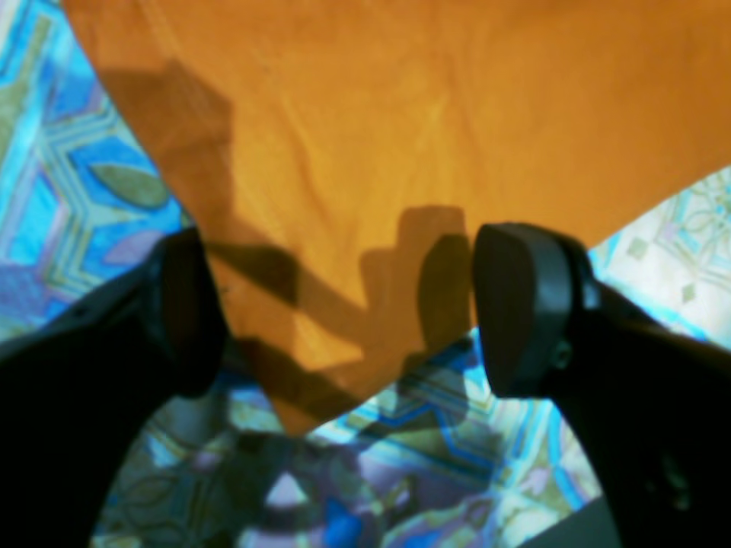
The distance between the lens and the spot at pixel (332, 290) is 4.1 inches.
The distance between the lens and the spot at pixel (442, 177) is 4.3 inches.
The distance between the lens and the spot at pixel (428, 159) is 4.3 inches.
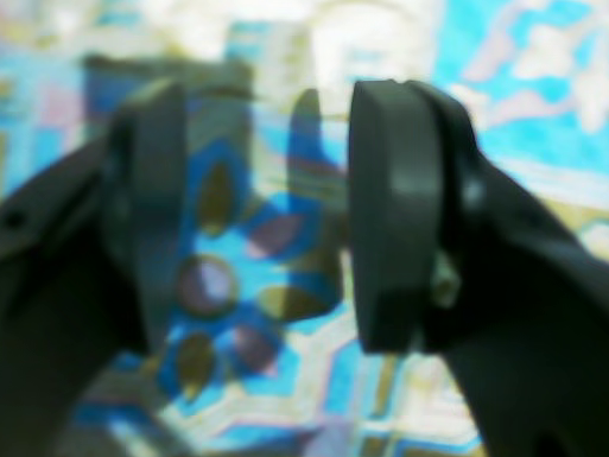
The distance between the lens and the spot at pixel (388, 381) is 6.9 inches.
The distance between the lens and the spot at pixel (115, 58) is 5.5 inches.
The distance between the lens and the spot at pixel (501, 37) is 6.0 inches.
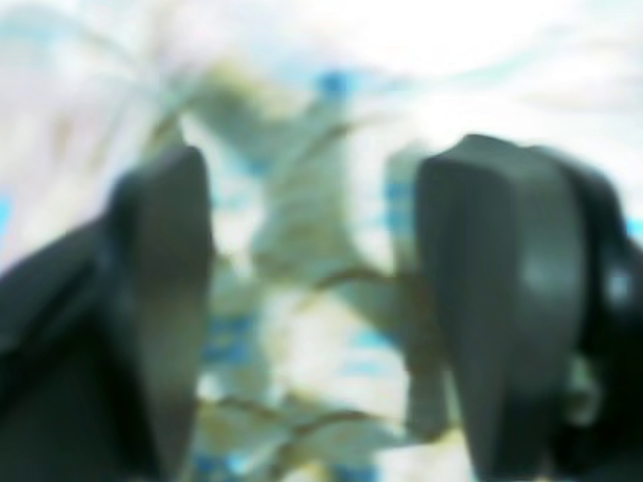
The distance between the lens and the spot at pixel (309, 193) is 5.8 inches.
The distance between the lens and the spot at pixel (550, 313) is 3.3 inches.
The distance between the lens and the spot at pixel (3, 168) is 5.7 inches.
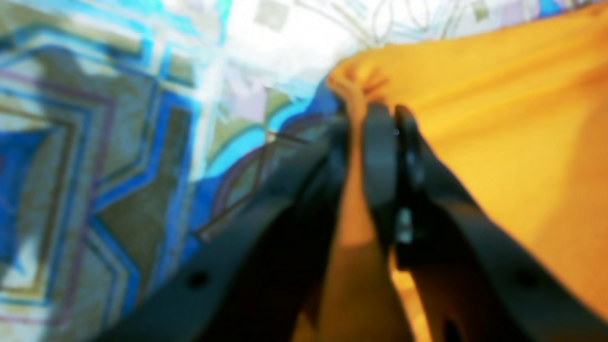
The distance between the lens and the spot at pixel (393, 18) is 4.1 inches.
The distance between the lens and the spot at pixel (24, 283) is 3.5 inches.
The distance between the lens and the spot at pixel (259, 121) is 3.8 inches.
